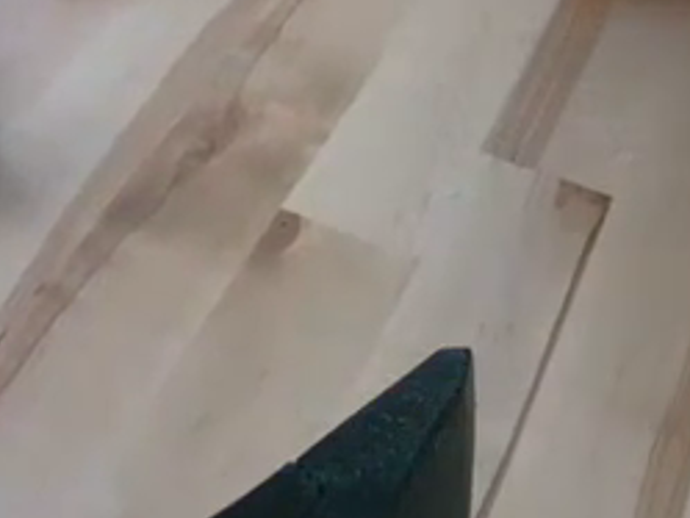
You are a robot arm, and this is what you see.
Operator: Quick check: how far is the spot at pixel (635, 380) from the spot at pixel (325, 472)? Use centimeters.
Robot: Best guess: 17.0 centimeters.
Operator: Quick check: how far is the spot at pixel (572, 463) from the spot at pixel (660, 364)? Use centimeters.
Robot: Best guess: 3.8 centimeters.
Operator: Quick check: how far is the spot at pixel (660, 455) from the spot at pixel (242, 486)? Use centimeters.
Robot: Best guess: 10.1 centimeters.
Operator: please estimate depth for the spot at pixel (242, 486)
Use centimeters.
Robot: I'd say 22.0 centimeters.
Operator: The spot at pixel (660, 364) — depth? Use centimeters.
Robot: Around 22.8 centimeters.
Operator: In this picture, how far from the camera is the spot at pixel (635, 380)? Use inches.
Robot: I'd estimate 8.9 inches.
